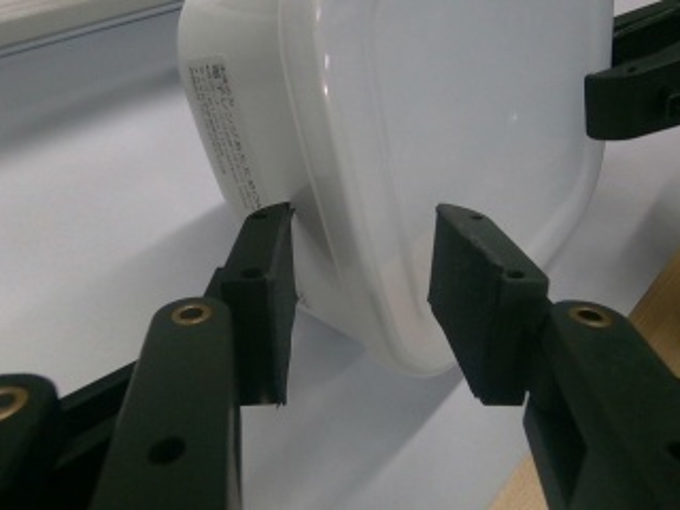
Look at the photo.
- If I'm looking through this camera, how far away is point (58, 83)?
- 180mm.
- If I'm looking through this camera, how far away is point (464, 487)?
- 152mm.
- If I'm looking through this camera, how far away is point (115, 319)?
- 145mm.
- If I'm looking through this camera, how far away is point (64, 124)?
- 173mm.
